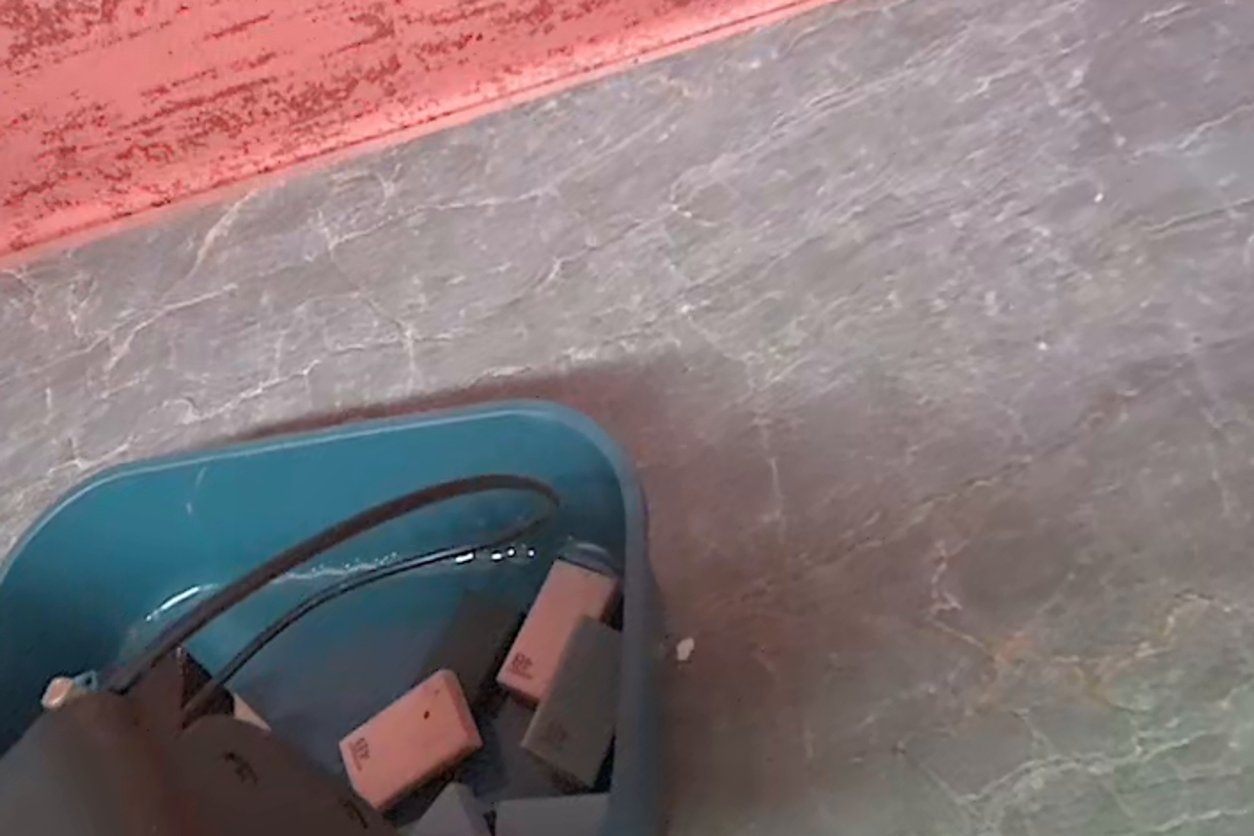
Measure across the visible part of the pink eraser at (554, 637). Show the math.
Actual size ≈ 4.4 cm
Opposite edges: (525, 695), (589, 570)
Size in the image = √((589 − 525)² + (695 − 570)²) = 140 px
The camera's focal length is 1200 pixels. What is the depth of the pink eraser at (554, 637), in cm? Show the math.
Depth = focal length × actual size ÷ size in the image = 1200 × 4.4 ÷ 140 = 37.7 cm
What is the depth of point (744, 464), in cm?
41.4
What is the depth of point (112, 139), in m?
0.642
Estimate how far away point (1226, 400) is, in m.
0.359
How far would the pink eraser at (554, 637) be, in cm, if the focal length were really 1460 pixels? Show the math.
Depth = focal length × actual size ÷ size in the image = 1460 × 4.4 ÷ 140 = 45.9 cm
